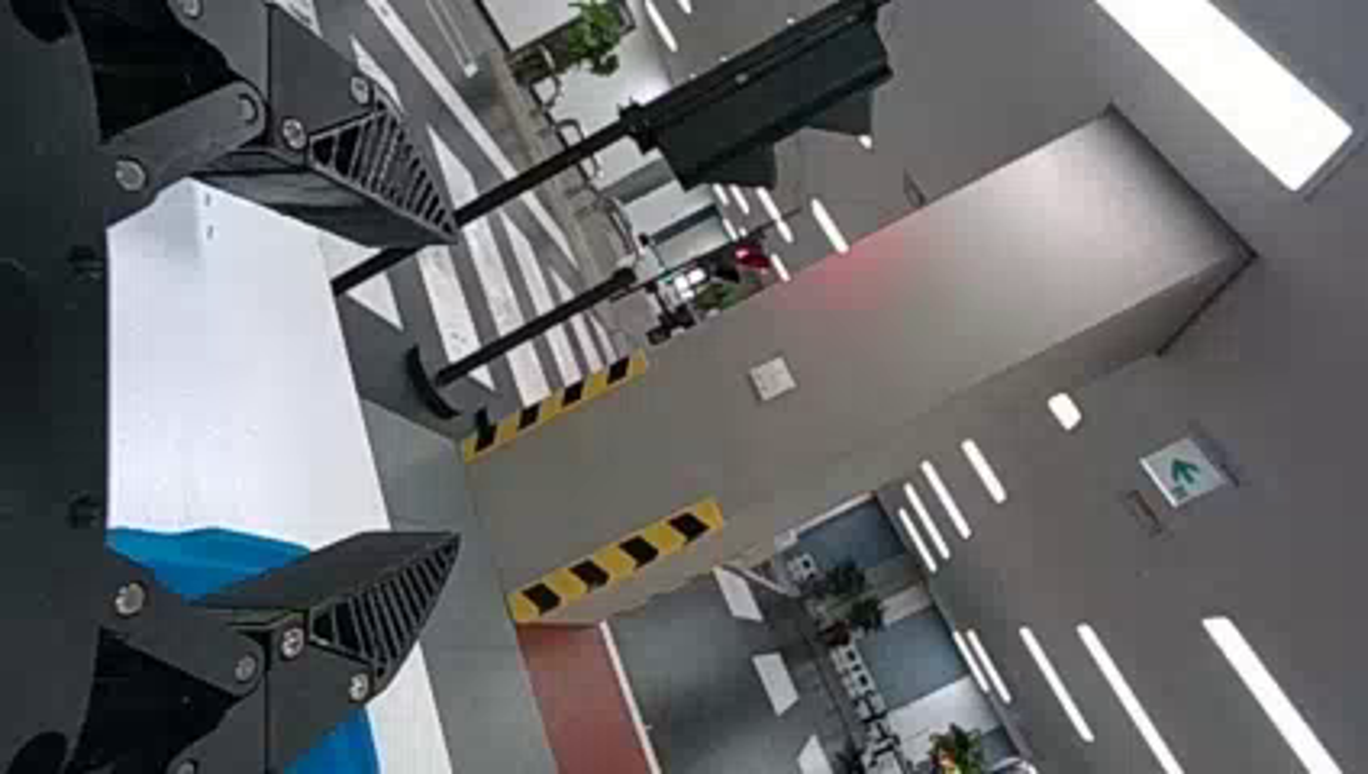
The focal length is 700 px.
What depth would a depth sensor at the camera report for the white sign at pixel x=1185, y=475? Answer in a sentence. The z-distance from the camera to the white sign at pixel x=1185, y=475 is 2.87 m.
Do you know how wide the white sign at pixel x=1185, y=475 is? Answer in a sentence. The span of the white sign at pixel x=1185, y=475 from edge to edge is 0.23 m.
